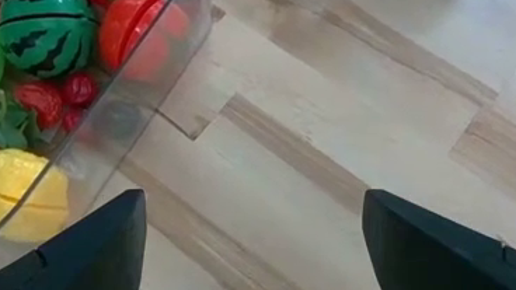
Input: With x increasing toward the image's left edge, which of the produce or the tupperware has the smaller x? Answer in JSON.
Output: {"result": "the tupperware"}
Input: Shove the produce toward the tupperware: does it go right or left in this picture? Answer in JSON.
Output: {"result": "right"}
